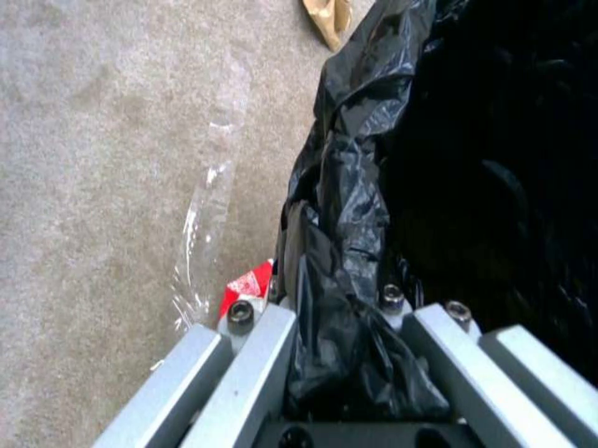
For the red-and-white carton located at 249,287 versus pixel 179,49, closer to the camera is the red-and-white carton located at 249,287.
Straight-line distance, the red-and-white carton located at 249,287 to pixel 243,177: 0.130 m.
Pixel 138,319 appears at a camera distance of 0.333 m.
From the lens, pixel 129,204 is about 0.367 m away.
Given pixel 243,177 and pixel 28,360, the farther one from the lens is pixel 243,177.
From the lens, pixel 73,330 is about 0.306 m away.
